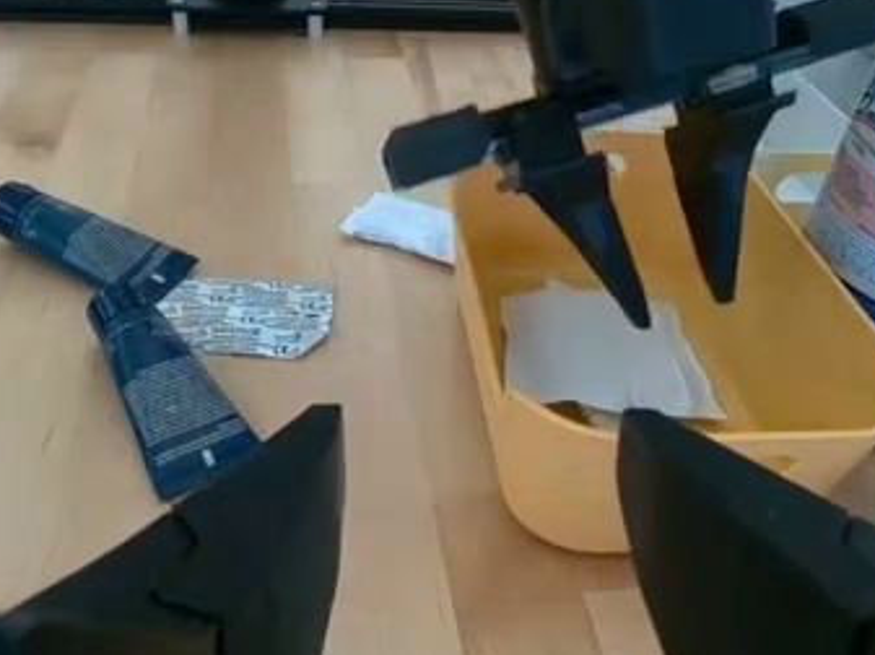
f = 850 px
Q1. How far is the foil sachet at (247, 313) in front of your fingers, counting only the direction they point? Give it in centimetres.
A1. ~28.3 centimetres.

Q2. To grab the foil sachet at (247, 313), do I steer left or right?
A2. Left.

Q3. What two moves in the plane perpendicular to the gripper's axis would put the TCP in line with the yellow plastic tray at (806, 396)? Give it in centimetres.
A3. Right 14.5 centimetres; down 9.8 centimetres.

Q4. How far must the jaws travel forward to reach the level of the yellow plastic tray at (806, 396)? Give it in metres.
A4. ~0.204 metres.

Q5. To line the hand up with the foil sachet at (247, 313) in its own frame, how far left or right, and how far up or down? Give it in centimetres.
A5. Left 9.1 centimetres; down 9.3 centimetres.

